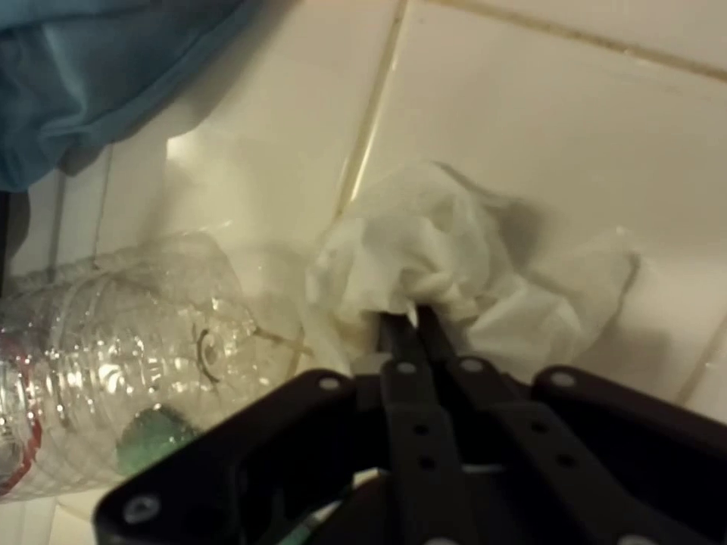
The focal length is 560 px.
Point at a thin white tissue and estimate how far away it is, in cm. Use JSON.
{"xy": [413, 252], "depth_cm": 15.5}
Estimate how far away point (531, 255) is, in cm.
15.9
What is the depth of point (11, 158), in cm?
15.0
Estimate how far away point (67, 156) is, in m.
0.19
